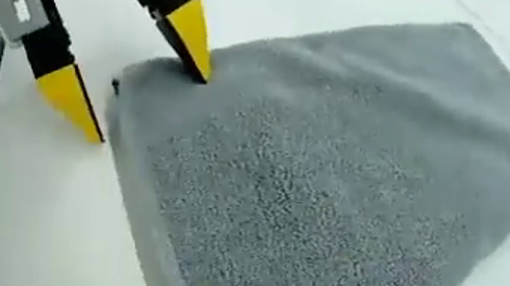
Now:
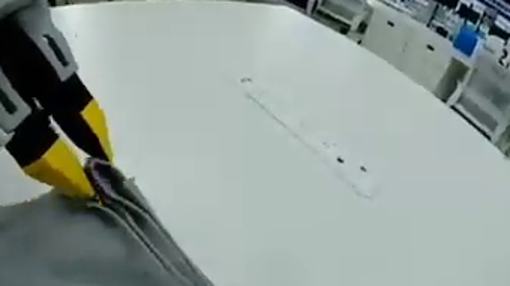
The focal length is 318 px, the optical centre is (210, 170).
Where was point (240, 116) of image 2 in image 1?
[450, 3]
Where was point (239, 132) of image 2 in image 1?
[456, 15]
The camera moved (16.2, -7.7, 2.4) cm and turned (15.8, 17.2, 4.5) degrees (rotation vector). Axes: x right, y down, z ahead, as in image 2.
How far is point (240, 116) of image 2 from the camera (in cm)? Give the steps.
Same point in image 1: (450, 3)
Lens distortion: too large to triangulate
Estimated depth ~ 40.1 cm
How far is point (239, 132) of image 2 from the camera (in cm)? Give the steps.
Same point in image 1: (456, 15)
Lens distortion: too large to triangulate
Estimated depth ~ 37.4 cm
